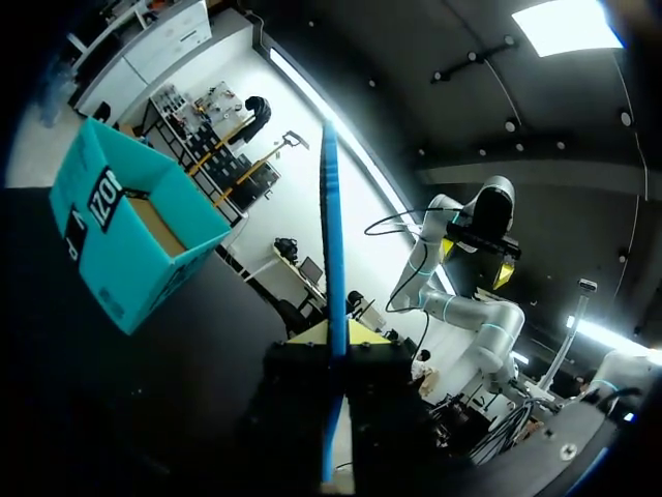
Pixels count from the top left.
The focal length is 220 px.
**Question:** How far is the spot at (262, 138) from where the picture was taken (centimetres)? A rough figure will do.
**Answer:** Somewhere near 274 centimetres.

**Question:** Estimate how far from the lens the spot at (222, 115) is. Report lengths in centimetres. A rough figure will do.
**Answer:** Looks like 250 centimetres.

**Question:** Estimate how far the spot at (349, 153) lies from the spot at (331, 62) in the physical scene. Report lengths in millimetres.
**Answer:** About 1597 millimetres, straight-line.

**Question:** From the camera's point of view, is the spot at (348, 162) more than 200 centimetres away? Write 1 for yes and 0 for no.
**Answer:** 1

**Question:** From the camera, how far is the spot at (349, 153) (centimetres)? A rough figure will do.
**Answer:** It's roughly 312 centimetres from the lens.

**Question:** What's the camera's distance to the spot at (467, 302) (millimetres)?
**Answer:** Looks like 543 millimetres.

